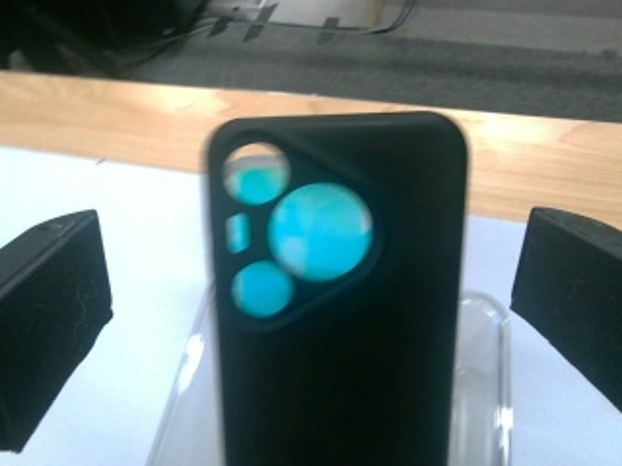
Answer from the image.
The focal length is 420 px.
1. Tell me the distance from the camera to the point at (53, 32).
153.8 cm
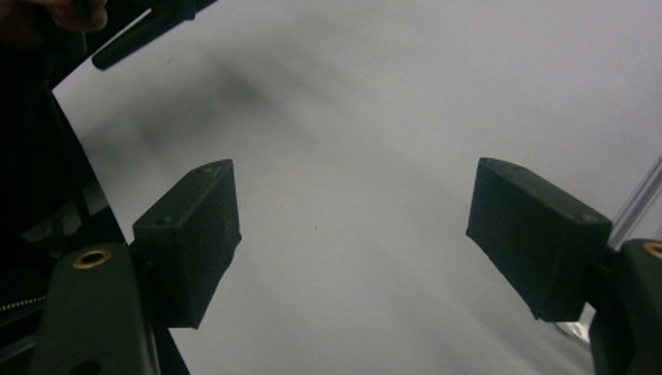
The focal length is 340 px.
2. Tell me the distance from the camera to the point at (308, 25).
32.8 cm
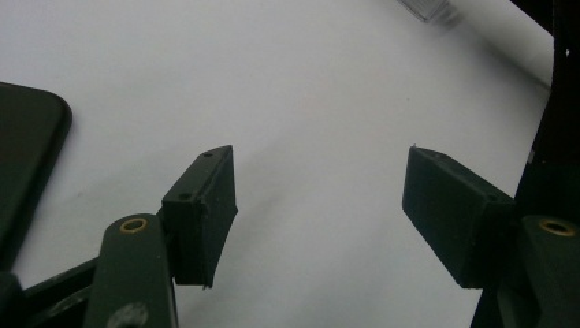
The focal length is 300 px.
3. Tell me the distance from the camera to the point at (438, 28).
32.2 cm
